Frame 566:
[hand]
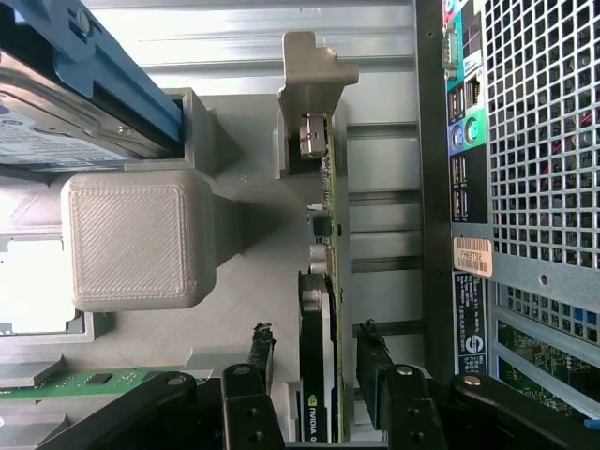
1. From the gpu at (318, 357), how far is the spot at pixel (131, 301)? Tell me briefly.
About 3.4 in.
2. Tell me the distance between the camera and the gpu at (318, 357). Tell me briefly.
Roughly 5.5 in from the viewpoint.
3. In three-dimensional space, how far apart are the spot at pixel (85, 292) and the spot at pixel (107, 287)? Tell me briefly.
Around 0.2 in, point to point.
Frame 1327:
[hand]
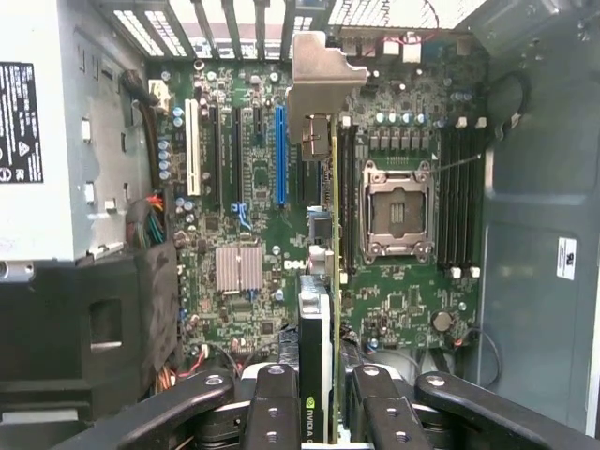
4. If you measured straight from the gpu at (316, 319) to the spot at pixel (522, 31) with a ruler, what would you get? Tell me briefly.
Somewhere around 11.1 in.
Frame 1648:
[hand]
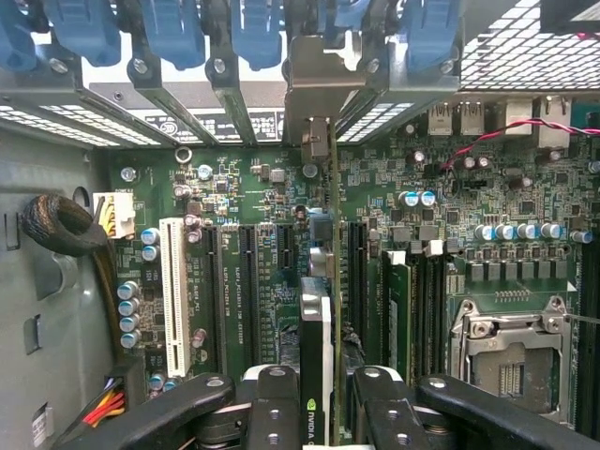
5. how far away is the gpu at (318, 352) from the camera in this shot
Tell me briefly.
Roughly 5.1 in from the viewpoint.
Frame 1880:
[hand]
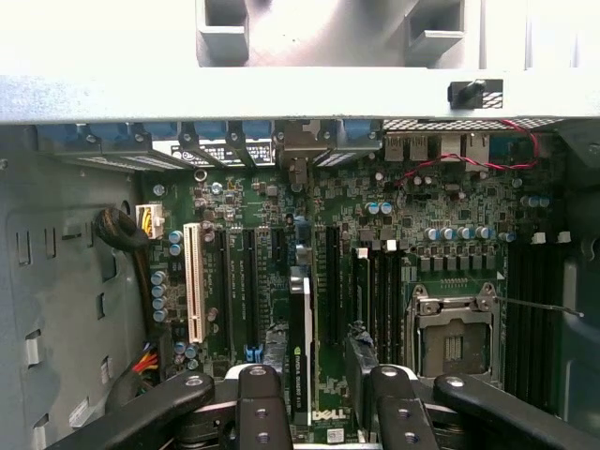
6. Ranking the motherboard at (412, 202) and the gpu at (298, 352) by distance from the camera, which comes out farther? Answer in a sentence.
I'd go with the motherboard.
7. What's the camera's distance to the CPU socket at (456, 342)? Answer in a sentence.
I'd say 11.4 in.
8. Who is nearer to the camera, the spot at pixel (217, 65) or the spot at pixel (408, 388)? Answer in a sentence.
The spot at pixel (408, 388) is in front.
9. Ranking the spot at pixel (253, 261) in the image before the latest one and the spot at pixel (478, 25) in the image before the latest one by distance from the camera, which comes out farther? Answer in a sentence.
The spot at pixel (253, 261) in the image before the latest one is farther.
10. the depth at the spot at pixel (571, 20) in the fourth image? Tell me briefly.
Roughly 11.6 in.
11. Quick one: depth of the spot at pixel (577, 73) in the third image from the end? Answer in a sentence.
It's about 10.2 in away.
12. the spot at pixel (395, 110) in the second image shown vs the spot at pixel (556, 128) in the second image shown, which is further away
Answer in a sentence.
It would be the spot at pixel (395, 110) in the second image shown.
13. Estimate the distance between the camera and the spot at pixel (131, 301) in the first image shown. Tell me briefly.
Close to 2.9 in.
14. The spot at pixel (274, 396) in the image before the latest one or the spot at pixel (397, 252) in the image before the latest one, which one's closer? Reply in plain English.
Should be the spot at pixel (274, 396) in the image before the latest one.
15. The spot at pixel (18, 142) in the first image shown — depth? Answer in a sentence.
The spot at pixel (18, 142) in the first image shown sits about 5.3 in away.
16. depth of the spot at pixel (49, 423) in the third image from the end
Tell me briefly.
Around 8.9 in.
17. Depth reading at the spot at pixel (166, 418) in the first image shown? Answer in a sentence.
It's about 3.6 in away.
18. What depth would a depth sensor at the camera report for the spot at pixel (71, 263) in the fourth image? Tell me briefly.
Roughly 7.3 in from the viewpoint.
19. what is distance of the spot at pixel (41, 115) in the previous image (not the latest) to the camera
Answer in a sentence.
I'd say 4.7 in.
